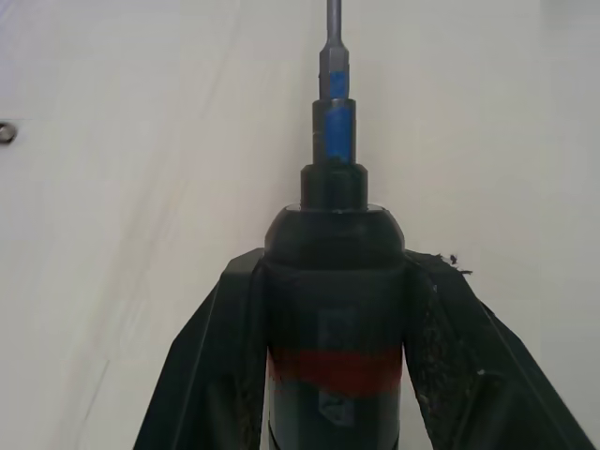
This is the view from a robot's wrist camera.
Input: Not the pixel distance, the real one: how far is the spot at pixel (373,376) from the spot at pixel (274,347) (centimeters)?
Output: around 2.3 centimeters
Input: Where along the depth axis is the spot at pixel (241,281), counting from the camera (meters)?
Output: around 0.077 meters
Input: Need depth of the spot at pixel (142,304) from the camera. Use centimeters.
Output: around 19.1 centimeters
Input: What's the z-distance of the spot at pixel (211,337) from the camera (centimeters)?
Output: around 6.5 centimeters
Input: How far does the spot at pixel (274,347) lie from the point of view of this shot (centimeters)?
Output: around 8.7 centimeters
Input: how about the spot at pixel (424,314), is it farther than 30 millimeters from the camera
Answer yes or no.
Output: yes
